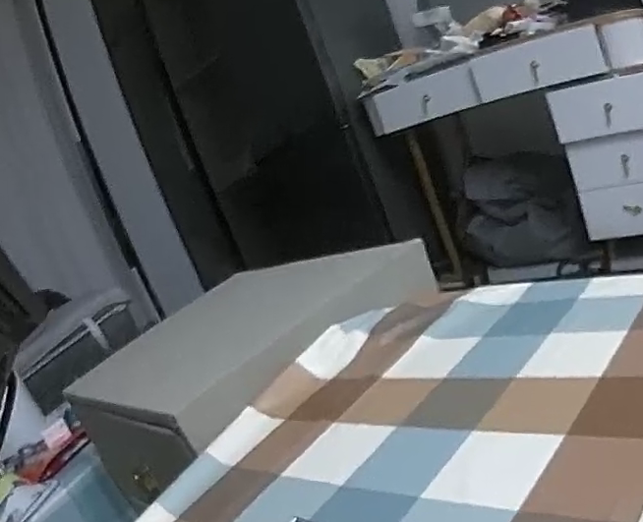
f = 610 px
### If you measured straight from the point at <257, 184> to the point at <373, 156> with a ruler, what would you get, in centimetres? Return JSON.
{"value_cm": 59.0}

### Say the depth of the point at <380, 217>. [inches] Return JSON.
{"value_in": 82.7}

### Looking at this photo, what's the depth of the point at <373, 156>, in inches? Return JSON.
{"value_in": 82.0}

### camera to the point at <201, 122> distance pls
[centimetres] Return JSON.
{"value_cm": 260.5}

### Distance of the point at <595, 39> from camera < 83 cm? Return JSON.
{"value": false}

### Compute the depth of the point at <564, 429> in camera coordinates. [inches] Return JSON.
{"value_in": 12.3}

